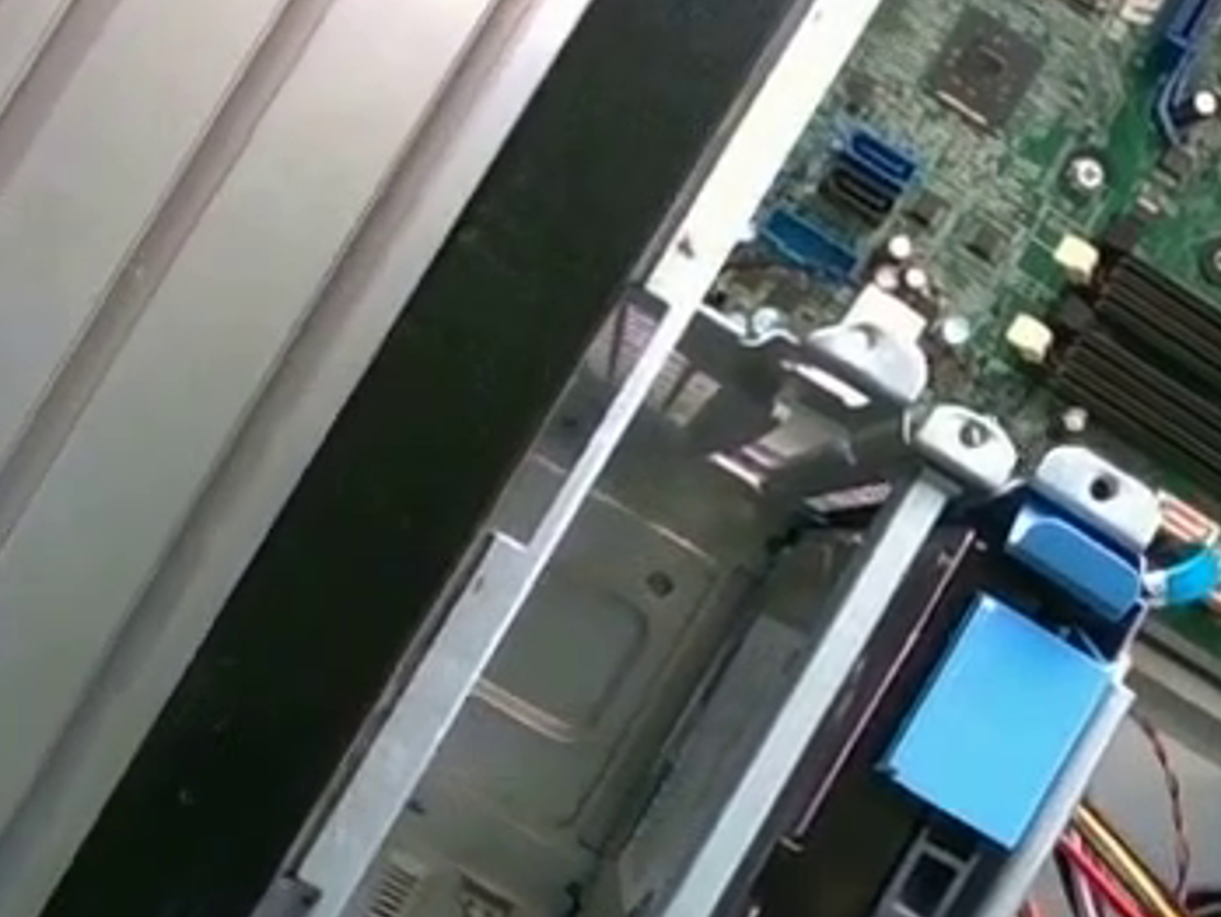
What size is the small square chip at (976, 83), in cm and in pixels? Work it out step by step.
Physical size ≈ 2.3 cm
Edge pixels: (958, 114), (1009, 30)
Size in pixels = sqrt((1009 - 958)^2 + (114 - 30)^2) = 98 px
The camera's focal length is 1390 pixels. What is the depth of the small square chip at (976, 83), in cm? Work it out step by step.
Depth = focal length * physical size / size in pixels = 1390 * 2.3 / 98 = 32.6 cm
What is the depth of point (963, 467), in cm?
17.2
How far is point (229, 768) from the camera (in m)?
0.146
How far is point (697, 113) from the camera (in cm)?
15.2
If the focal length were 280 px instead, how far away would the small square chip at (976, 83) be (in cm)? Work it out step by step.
Depth = focal length * physical size / size in pixels = 280 * 2.3 / 98 = 6.6 cm
